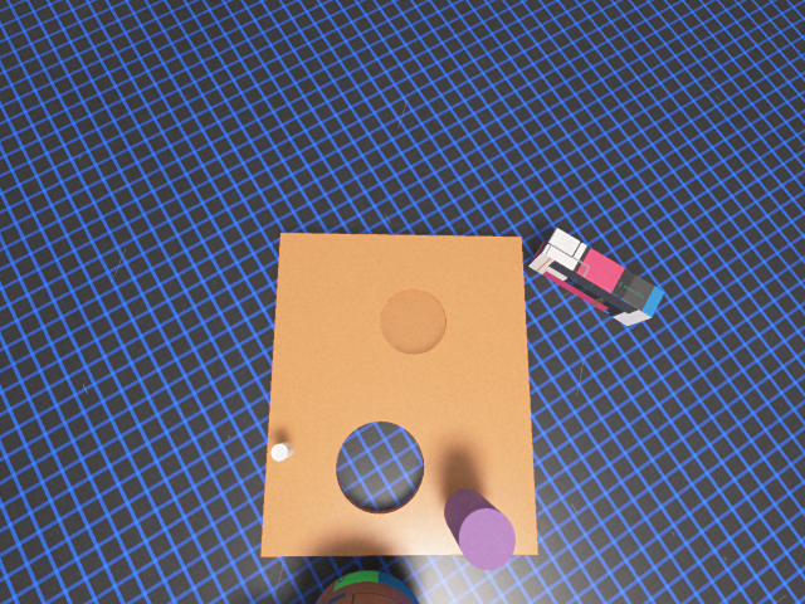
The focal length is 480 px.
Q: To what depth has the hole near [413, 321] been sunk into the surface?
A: 0.3 centimetres
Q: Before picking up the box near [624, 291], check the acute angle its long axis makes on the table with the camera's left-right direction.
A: 32 deg
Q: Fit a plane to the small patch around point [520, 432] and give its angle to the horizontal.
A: 0 deg
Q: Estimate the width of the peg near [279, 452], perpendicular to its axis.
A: 0.9 centimetres
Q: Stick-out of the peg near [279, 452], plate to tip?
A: 1.8 centimetres
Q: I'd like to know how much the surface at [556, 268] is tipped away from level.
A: 89 deg
